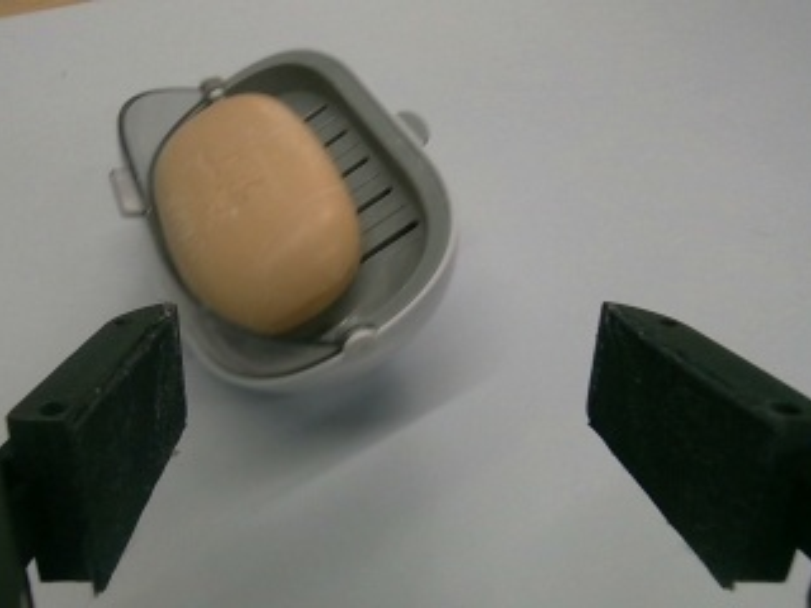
[request] How wide does the tan oval soap bar measure, in mm? Number only.
[reply] 56
